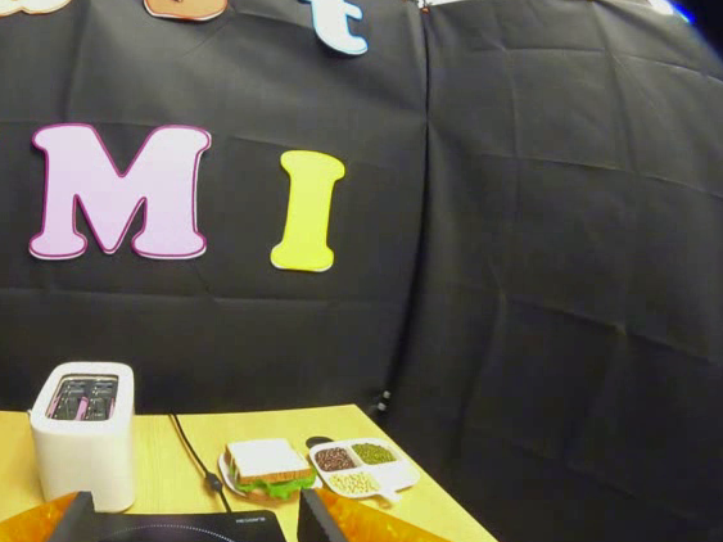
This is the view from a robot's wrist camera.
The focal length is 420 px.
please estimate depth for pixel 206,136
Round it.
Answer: Roughly 79 cm from the viewpoint.
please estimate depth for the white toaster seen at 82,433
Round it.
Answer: Roughly 34 cm from the viewpoint.
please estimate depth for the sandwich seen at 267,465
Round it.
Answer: Roughly 51 cm from the viewpoint.
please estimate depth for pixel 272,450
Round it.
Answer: Roughly 56 cm from the viewpoint.
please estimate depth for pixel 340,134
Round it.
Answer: Roughly 100 cm from the viewpoint.
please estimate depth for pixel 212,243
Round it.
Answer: Roughly 83 cm from the viewpoint.
